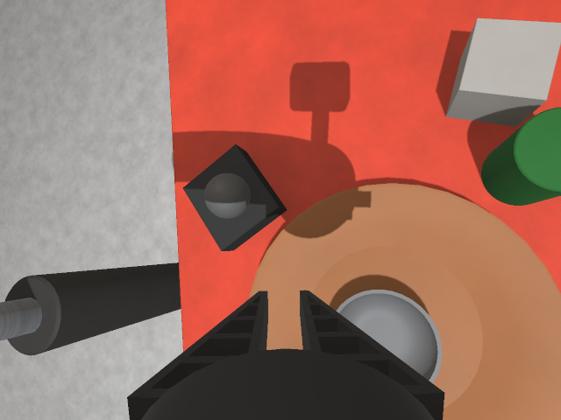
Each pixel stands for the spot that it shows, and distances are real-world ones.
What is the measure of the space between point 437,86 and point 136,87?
142.2 cm

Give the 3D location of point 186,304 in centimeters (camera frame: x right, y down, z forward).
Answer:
(-9.8, 9.9, 35.0)

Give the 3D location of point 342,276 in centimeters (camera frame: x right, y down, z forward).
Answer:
(5.6, 6.0, 30.3)

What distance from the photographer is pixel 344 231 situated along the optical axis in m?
0.299

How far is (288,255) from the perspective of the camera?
306 millimetres

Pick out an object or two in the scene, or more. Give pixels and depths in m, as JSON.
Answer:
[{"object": "cylinder", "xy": [527, 162], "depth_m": 0.207}, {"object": "plate", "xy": [443, 274], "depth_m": 0.279}, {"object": "ball", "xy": [227, 195], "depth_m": 0.275}, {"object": "block", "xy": [505, 71], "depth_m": 0.235}, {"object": "box", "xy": [258, 207], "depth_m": 0.307}, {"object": "bowl", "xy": [397, 328], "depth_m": 0.281}]

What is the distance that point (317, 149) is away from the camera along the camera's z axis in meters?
0.325

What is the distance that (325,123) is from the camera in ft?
1.067

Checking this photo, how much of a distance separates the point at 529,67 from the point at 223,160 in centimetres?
24.8

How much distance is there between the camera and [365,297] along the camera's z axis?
0.279m

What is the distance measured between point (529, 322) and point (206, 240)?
285mm

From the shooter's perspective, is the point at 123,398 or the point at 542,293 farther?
the point at 123,398

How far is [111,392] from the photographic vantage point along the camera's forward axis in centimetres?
132.0

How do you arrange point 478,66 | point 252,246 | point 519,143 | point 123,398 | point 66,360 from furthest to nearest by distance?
1. point 66,360
2. point 123,398
3. point 252,246
4. point 478,66
5. point 519,143

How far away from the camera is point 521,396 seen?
0.810ft

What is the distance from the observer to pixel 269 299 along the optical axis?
307 millimetres

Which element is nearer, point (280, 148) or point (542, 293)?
point (542, 293)

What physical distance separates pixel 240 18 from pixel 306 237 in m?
0.249
